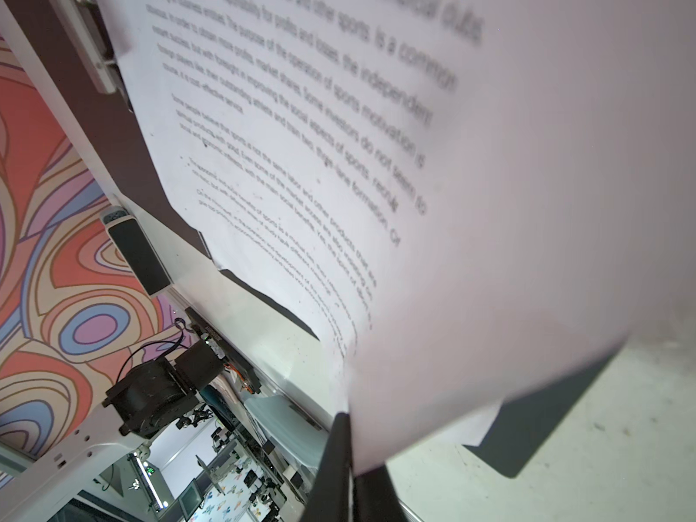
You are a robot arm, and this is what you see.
> Judging from the image, how far is pixel <45, 226> from pixel <42, 207> (mm)? Answer in JSON.
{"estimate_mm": 31}
> Estimate the true distance between pixel <125, 322> and pixel <191, 35>. [mm] Answer in JSON.
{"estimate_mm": 740}
> What's the depth of pixel <42, 207> in this frame (mm)? Answer in JSON.
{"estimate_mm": 503}
> Checking: how far is pixel <285, 395> from my camera right now (mm)? Answer in JSON.
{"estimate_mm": 376}
